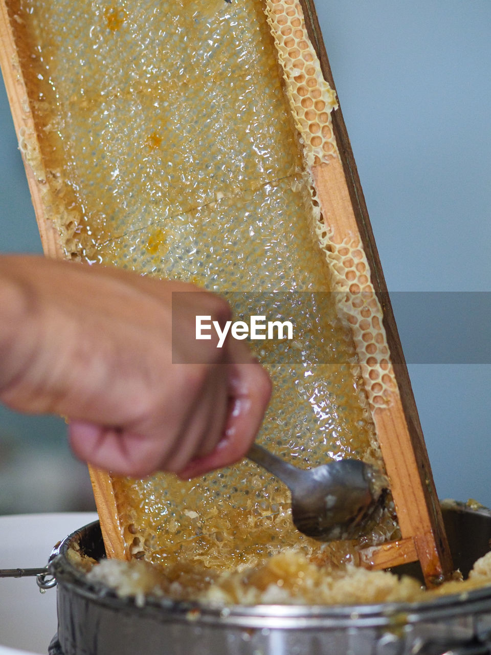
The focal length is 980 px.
The metal spoon at 329,495 lies at roughly 59.5 cm from the camera.
As for the spoon handle at 274,464 and the point at 135,371, the farther away is the spoon handle at 274,464.
Along the camera's viewing axis, the point at 207,55 is 67.2 cm out.
The point at 248,530 sits 67.4 cm from the camera.
The estimated depth of the point at 191,201 from the camera is 68.0 cm.
